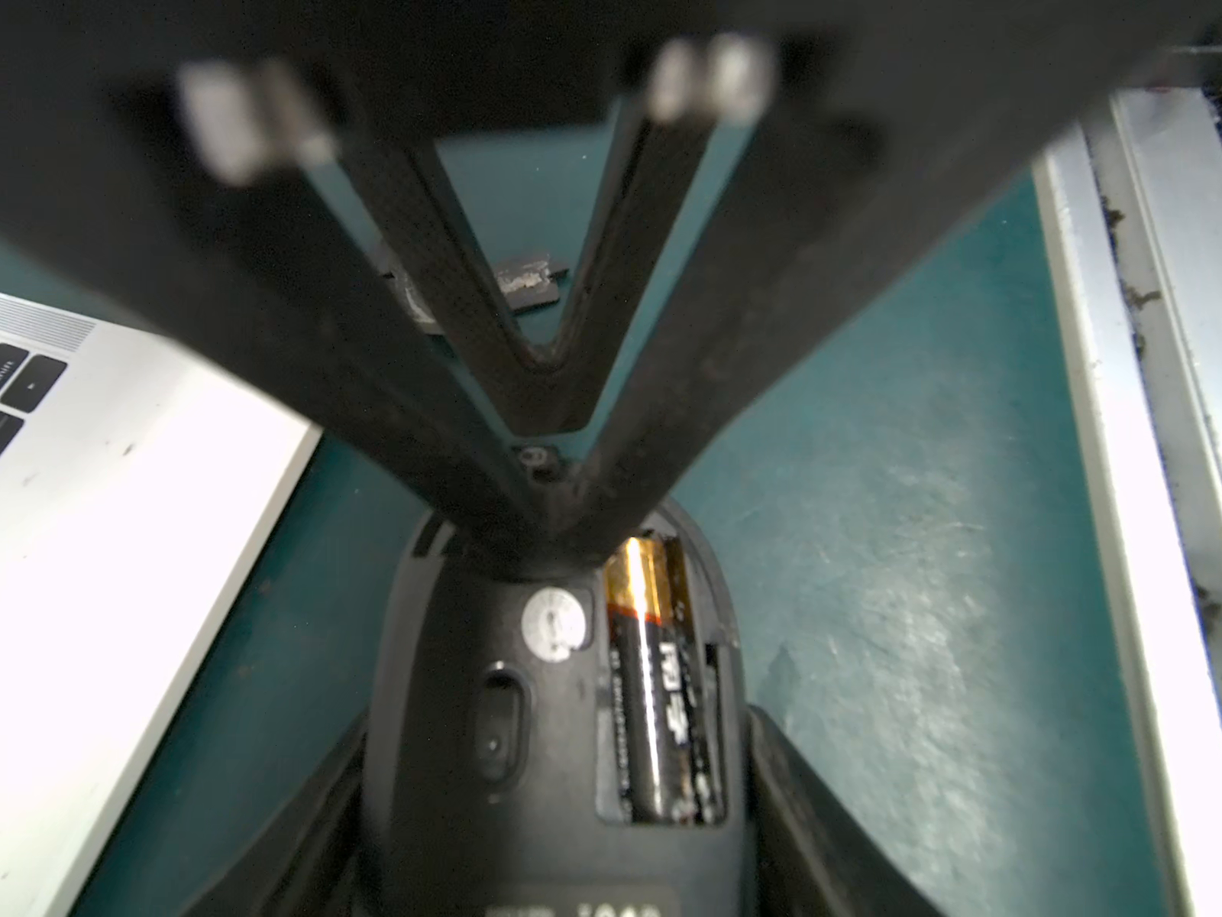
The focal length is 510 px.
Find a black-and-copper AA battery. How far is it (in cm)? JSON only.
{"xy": [648, 679], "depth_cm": 7.1}
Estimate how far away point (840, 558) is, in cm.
10.6
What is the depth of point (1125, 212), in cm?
13.0
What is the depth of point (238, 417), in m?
0.137
